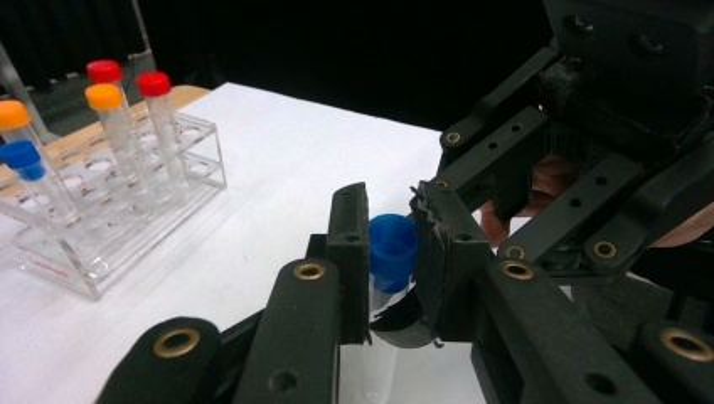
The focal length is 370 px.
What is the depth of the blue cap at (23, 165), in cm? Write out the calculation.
Real size ≈ 2.3 cm
Edge pixels: (12, 141), (31, 180)
Size in the image = √((31 − 12)² + (180 − 141)²) = 43 px
Distance from the camera = focal length × real size / size in the image = 370 × 2.3 / 43 = 19.8 cm
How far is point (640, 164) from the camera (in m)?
0.11
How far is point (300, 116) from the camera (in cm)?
50.6
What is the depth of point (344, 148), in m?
0.45
